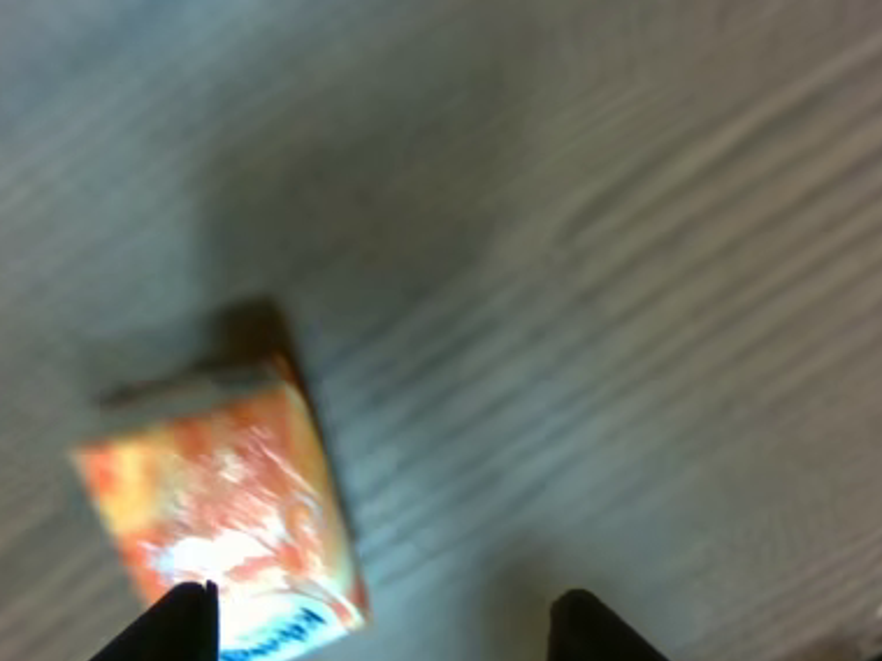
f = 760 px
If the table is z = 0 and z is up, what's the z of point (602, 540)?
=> 0mm
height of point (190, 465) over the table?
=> 25mm
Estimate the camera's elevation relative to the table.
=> 182mm
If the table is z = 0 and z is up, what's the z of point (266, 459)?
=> 25mm
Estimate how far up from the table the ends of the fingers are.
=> 105mm
